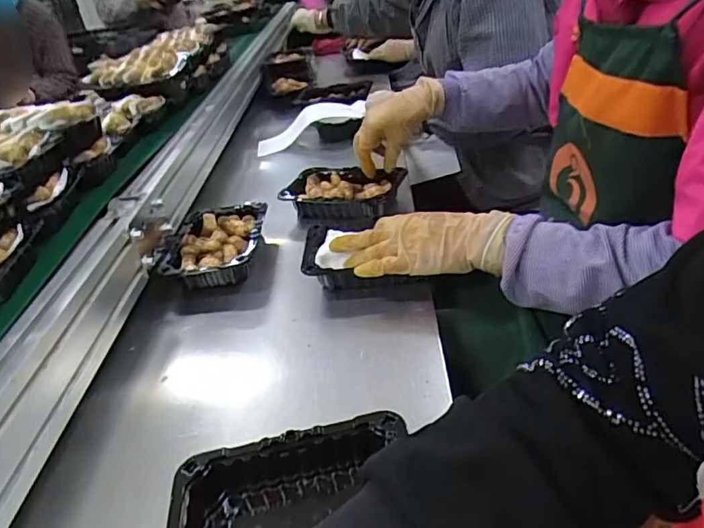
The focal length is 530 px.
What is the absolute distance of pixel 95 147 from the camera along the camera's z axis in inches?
28.12

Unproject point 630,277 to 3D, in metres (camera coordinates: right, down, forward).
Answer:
(0.249, 0.012, 0.474)

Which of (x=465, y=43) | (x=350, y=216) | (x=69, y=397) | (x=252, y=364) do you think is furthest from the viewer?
(x=465, y=43)

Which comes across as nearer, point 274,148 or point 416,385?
point 416,385

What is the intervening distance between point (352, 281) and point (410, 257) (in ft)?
0.306

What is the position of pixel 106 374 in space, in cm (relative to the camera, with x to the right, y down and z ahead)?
(-27.1, 12.2, 58.1)

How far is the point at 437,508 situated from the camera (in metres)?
0.260

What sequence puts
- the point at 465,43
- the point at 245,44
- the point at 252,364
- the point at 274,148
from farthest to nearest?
the point at 245,44
the point at 274,148
the point at 465,43
the point at 252,364

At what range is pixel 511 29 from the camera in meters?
0.885

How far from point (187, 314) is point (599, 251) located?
470 millimetres

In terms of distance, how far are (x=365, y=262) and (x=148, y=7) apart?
2.461m

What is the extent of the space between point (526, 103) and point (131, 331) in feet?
2.177

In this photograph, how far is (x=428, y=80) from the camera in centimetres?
79.2

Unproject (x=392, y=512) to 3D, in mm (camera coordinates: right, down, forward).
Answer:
(20, 123, 262)

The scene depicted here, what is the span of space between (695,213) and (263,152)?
0.896 m

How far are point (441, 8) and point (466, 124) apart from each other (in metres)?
0.361

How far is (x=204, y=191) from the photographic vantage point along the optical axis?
1.099m

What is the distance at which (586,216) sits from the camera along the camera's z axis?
589 millimetres

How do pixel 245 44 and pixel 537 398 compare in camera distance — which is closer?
pixel 537 398

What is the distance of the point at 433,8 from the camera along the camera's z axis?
107.9cm

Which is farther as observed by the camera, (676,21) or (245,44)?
(245,44)

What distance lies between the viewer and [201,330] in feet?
2.074

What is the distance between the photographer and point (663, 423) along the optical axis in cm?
27.1
